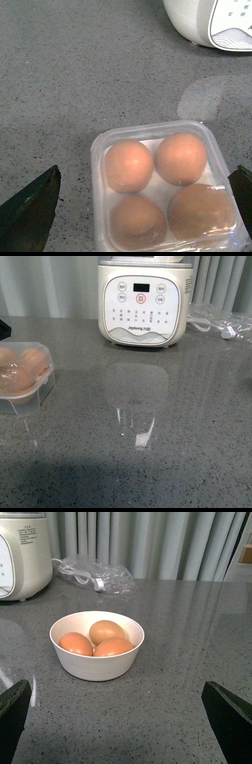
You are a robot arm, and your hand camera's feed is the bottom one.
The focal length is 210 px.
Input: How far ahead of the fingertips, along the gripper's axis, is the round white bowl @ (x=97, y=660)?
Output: 4.1 in.
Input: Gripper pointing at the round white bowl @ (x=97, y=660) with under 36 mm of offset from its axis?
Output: No.
